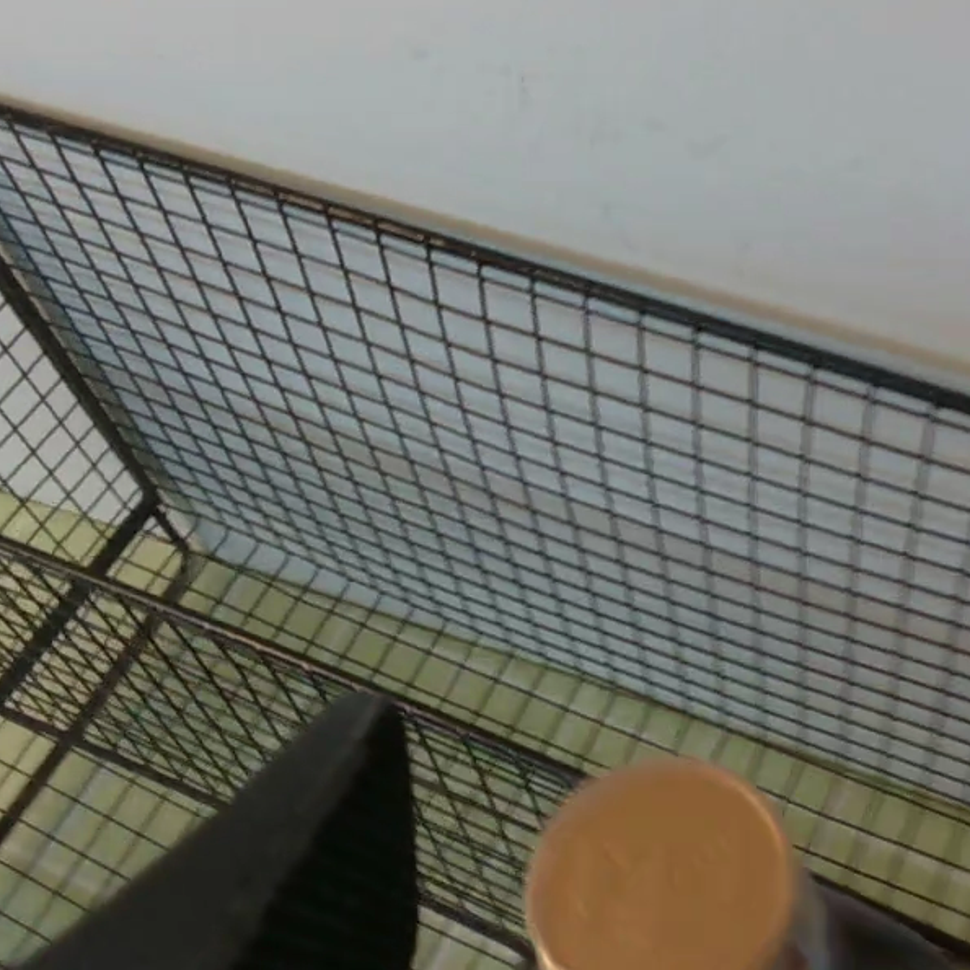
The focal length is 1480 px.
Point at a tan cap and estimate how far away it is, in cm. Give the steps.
Position in the image: (662, 869)
Edge pixels: (530, 865), (796, 865)
Size in pixels = 796 − 530 = 266 px
Physical size ≈ 3.3 cm
Distance = focal length × physical size / size in pixels = 1480 × 3.3 / 266 = 18.4 cm
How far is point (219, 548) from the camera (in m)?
0.575
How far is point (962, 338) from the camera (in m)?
0.306
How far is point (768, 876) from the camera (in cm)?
17.7
